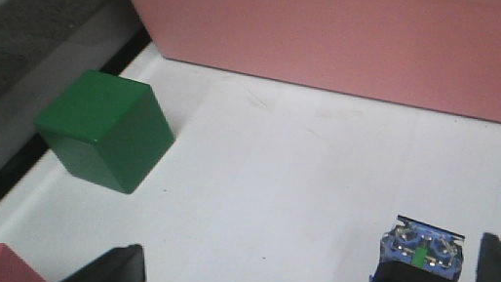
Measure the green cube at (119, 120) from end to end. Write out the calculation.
Actual size ≈ 7.3 cm
Opposite edges: (67, 170), (151, 91)
Apparent size = √((151 − 67)² + (170 − 91)²) = 115 px
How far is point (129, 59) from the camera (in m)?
0.378
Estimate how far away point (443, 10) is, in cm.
24.1
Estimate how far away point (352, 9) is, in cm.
26.3
